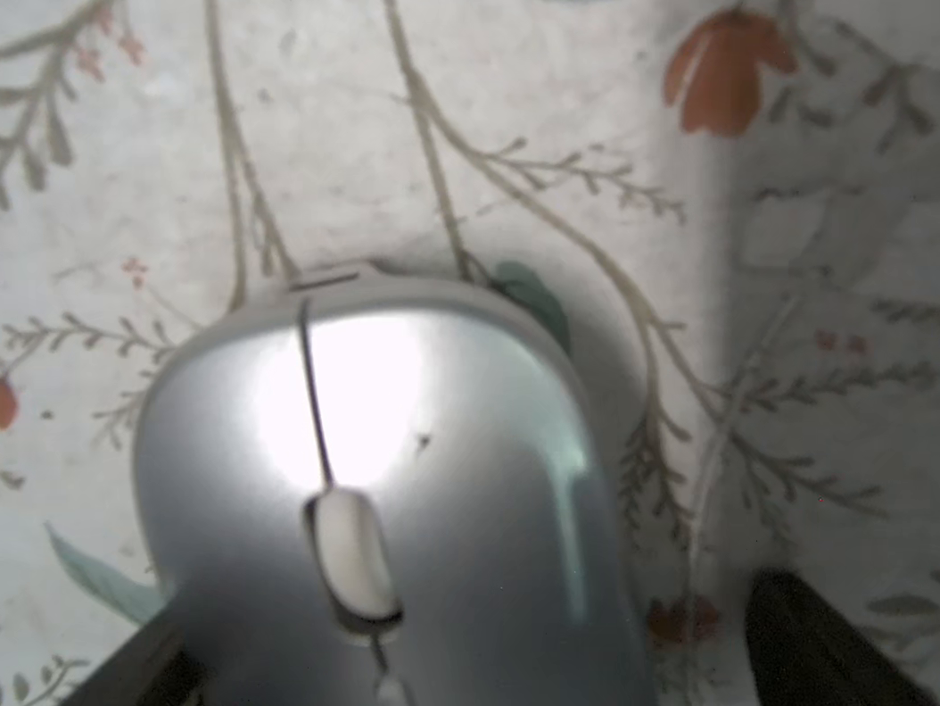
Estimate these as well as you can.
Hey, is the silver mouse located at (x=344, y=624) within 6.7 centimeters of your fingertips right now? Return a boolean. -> true
